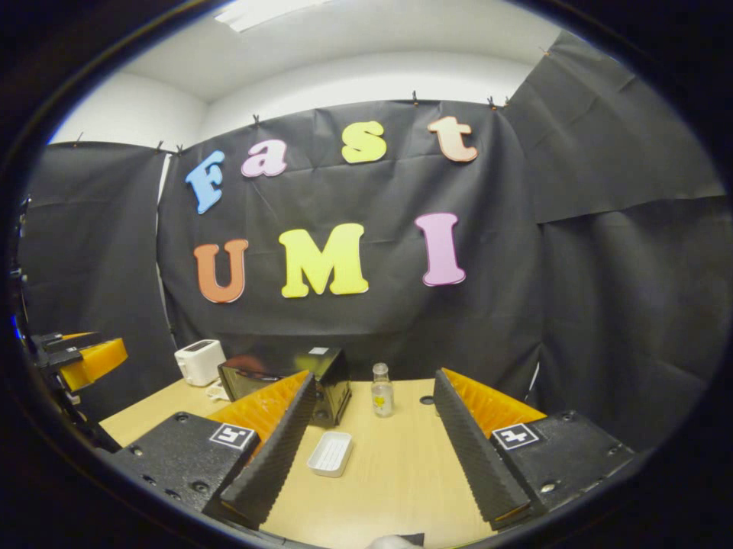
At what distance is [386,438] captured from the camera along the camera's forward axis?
46.4cm

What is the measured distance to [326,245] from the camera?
0.93 metres

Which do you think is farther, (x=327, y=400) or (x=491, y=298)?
(x=491, y=298)

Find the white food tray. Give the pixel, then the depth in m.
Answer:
[330,453], 0.397 m

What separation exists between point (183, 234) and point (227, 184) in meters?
0.39

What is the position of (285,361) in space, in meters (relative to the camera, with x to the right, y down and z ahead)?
(-0.231, 0.276, 0.619)

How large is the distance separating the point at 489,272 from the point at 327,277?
0.61 m

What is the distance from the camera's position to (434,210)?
34.13 inches

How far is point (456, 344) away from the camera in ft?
2.74

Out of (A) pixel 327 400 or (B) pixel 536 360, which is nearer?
(A) pixel 327 400

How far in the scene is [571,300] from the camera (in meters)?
0.60

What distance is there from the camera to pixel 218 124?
3.249ft

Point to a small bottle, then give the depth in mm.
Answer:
(382, 390), 557 mm

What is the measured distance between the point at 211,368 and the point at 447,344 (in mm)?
958

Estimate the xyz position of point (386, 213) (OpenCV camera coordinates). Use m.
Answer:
(0.077, -0.263, 0.897)

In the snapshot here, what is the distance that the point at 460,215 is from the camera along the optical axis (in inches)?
33.00

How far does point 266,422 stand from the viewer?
8.2 cm

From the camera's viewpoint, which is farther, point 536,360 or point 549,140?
point 536,360

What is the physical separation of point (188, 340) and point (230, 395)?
2.372 feet
